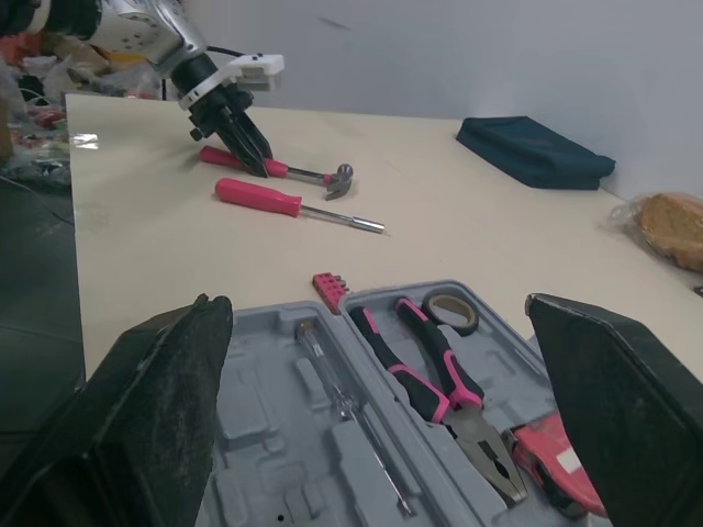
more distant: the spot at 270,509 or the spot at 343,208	spot at 343,208
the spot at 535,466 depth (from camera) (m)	0.240
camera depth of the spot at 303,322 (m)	0.293
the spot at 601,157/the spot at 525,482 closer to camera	spot at 525,482
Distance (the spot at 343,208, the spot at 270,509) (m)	0.343
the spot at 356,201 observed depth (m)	0.512
